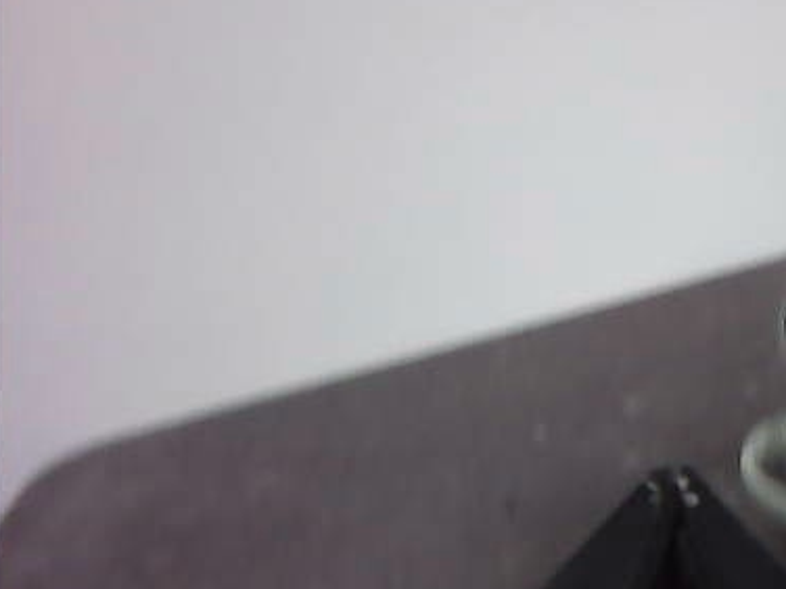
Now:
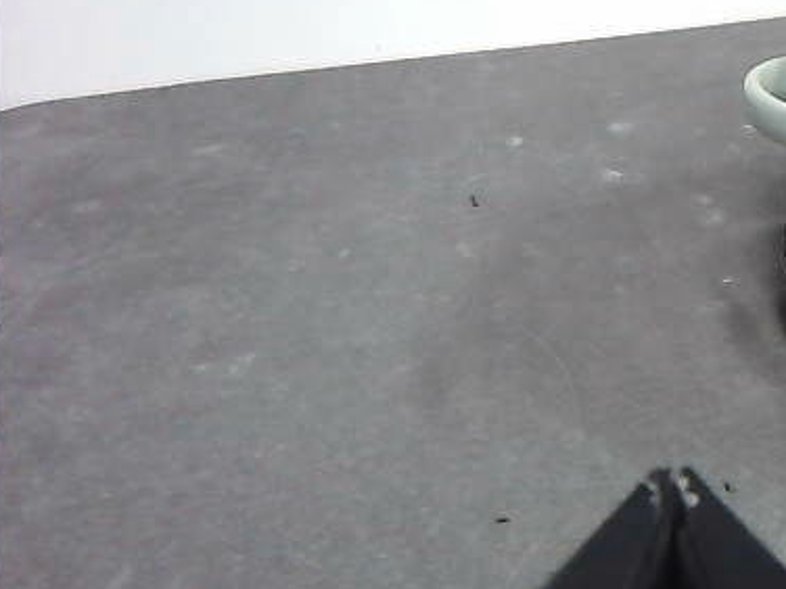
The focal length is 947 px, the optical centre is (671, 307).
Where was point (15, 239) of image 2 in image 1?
out of view
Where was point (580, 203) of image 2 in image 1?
[606, 498]
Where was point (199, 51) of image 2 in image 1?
[244, 371]
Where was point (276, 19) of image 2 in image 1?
[312, 334]
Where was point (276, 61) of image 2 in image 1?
[314, 369]
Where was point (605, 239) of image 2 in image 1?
hidden
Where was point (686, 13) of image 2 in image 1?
[679, 270]
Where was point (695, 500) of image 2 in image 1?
on the gripper
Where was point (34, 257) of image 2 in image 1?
out of view
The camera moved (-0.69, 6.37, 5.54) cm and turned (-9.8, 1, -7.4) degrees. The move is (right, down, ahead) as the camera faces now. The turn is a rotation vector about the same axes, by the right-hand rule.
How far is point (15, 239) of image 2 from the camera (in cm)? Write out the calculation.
In image 1: out of view, so can't triangulate
Estimated depth ≈ 49.7 cm
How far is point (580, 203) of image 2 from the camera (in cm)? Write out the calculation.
In image 1: (606, 498)
Lens distortion: small
Without the rotation = (606, 498) rotated by (9.8, -1, 7.4) degrees = (577, 323)
Shift in y = 323 - 203 = 120 px
Pixels from centre = 323 - 307 = 16 px
Depth = (focal length * move down - pixels from centre * move ahead) / shift = (947 * 6.37 - 16 * 5.54) / 120 = (6032.39 - 88.64) / 120 = 5943.75 / 120 = 49.5 cm
